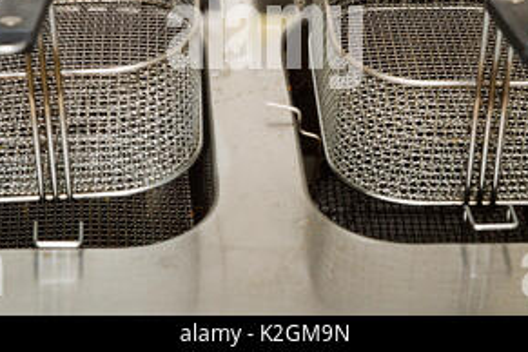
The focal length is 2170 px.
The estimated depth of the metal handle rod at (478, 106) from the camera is 157 centimetres.
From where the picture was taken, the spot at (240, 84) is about 176 centimetres away.
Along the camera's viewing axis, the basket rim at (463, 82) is 156 centimetres out.
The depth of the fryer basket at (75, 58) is 177 centimetres.
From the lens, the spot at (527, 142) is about 165 centimetres away.
